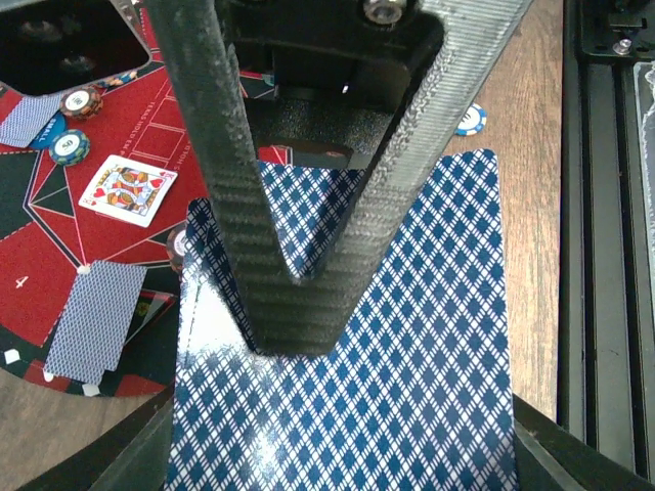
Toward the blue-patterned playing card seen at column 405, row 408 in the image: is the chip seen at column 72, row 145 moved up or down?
down
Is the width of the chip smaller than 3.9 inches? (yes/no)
yes
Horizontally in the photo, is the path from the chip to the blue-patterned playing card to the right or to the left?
right
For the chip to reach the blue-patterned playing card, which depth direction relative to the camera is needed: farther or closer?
closer
